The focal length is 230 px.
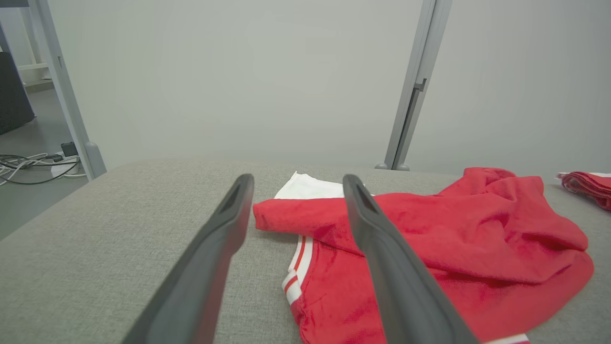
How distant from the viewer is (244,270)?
0.742 ft

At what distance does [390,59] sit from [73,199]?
0.713m

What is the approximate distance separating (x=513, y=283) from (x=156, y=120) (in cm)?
88.8

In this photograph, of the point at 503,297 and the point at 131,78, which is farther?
the point at 131,78

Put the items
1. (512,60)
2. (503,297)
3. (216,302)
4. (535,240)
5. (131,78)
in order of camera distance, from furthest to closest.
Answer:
(131,78) → (512,60) → (535,240) → (503,297) → (216,302)

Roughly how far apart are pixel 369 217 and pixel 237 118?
0.697 meters

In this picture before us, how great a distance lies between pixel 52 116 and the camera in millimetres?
1750

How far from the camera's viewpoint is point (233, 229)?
7.7 centimetres

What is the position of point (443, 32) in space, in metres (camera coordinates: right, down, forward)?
(0.351, -0.340, 0.572)

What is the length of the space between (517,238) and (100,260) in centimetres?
44.0

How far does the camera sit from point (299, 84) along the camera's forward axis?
0.657 m

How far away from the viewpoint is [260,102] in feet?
2.259

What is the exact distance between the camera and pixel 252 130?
0.733 metres

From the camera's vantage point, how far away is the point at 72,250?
0.241 meters

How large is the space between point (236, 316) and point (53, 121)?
2.365m

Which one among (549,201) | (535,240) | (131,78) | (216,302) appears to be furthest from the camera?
(131,78)

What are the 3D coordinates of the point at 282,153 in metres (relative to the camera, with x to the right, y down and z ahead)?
(-0.071, -0.044, 0.764)

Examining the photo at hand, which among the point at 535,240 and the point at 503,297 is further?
the point at 535,240

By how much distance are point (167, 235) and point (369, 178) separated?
31.4 cm

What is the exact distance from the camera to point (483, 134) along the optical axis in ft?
2.267

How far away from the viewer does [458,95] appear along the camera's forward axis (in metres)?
0.643

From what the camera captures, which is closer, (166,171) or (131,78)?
(166,171)

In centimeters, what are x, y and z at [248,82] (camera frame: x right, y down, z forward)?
(-15.8, -24.1, 66.2)
